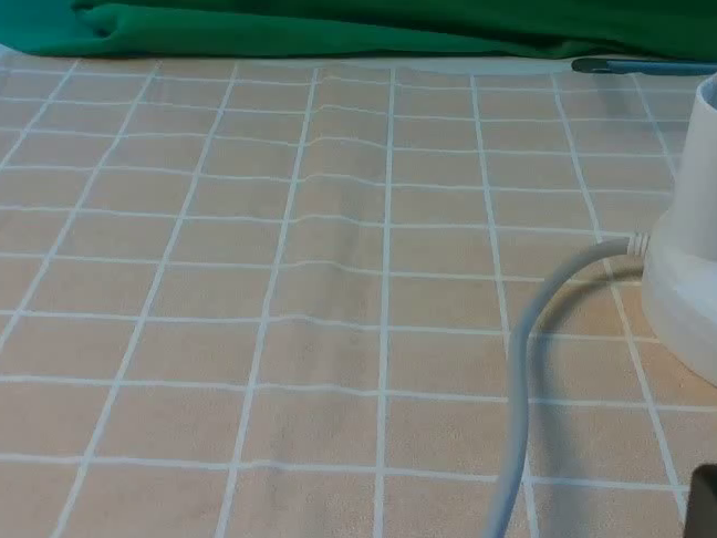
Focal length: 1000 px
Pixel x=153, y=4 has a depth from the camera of 62 centimeters.
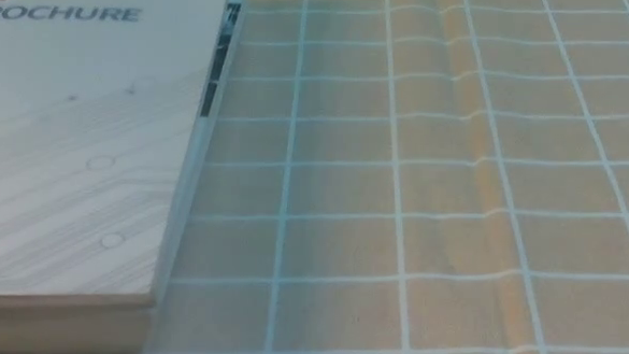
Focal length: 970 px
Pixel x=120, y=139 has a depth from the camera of 34 centimeters.
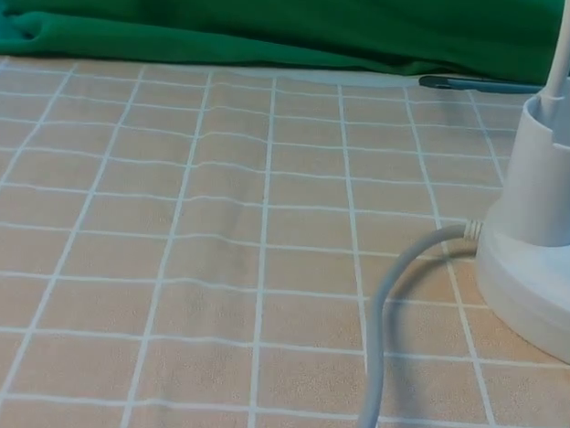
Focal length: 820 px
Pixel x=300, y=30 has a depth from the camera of 62 centimeters.
